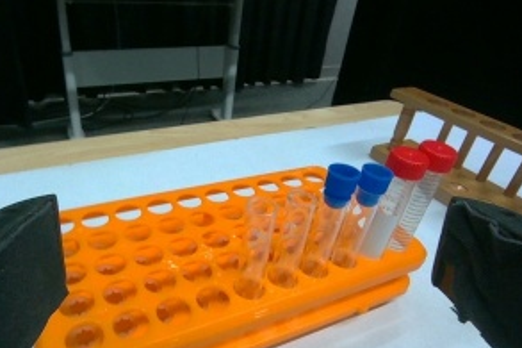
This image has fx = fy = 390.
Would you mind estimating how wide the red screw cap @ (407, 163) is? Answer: About 20 mm
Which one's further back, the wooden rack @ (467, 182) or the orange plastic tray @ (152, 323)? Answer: The wooden rack
